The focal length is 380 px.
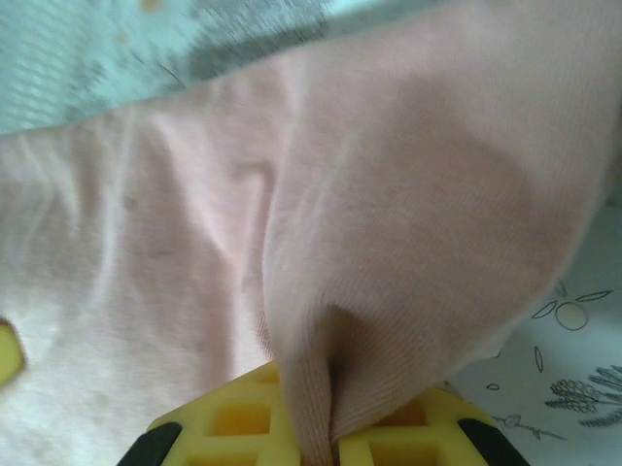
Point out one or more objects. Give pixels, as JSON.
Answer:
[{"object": "shirt", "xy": [408, 243]}]

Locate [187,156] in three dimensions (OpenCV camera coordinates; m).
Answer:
(-0.062, -0.037, 0.184)

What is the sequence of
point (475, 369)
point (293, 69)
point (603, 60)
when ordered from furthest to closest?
point (293, 69) > point (475, 369) > point (603, 60)

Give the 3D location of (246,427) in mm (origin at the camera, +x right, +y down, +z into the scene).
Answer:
(-13, 37, 71)

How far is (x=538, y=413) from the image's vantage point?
0.426 ft

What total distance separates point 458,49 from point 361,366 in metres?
0.118

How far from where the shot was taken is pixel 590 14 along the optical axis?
119mm

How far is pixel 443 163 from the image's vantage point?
122 mm

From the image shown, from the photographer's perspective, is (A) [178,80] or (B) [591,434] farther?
(A) [178,80]

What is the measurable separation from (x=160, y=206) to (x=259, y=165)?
54 mm

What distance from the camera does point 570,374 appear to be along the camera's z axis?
0.126m

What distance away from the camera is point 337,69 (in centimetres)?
15.3

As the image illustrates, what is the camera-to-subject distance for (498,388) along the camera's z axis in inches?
5.42

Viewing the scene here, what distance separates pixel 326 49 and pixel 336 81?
19 mm

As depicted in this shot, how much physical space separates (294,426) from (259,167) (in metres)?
0.125

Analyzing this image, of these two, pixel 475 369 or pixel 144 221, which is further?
pixel 144 221

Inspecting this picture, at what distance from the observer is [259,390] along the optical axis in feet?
0.243

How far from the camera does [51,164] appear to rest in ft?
0.674
